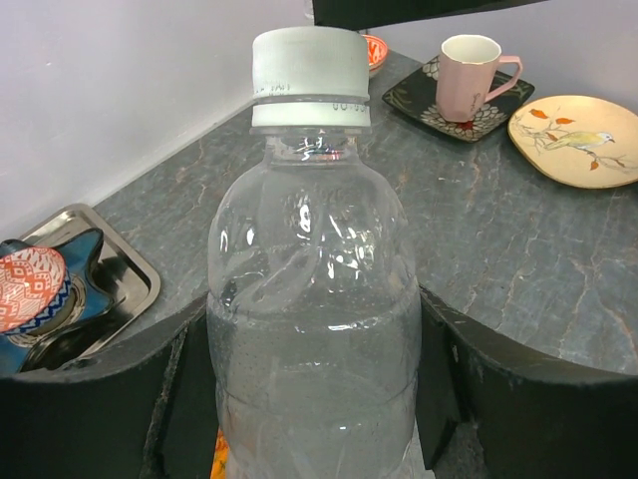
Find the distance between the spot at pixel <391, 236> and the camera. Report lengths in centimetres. Around 9.9 centimetres.
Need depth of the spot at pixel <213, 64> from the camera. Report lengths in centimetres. Around 67.3 centimetres.
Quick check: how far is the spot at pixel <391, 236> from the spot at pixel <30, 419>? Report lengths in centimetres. Around 7.7 centimetres.
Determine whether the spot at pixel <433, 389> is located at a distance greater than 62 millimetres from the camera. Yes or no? Yes.
